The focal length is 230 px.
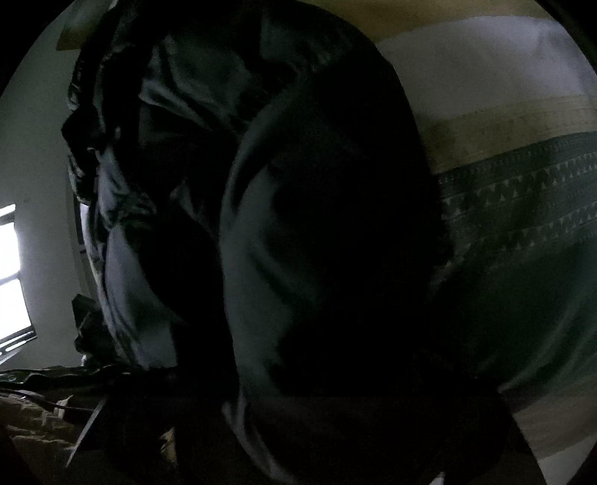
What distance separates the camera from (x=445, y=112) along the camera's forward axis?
0.079m
